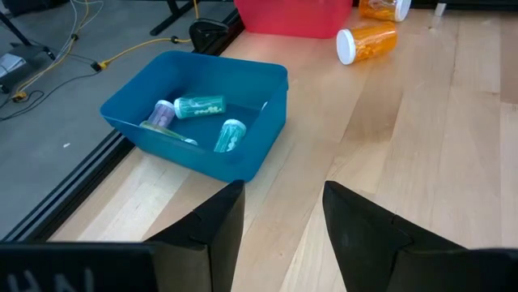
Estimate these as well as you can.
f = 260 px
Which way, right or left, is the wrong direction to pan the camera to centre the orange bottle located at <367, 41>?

Left

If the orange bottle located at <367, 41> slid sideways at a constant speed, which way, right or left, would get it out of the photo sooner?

Right

